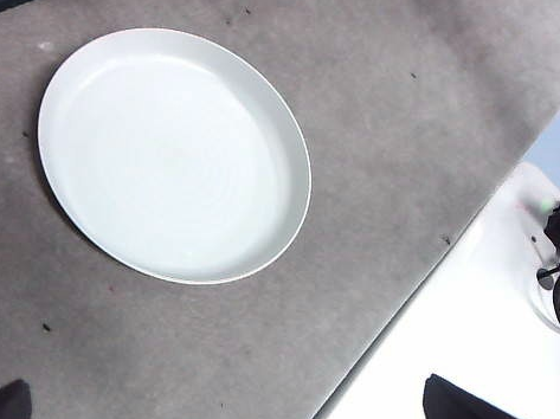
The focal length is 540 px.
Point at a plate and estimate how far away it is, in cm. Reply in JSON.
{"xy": [285, 173], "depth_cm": 39.8}
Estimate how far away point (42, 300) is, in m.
0.309
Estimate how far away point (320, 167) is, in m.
0.422
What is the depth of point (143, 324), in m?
0.328
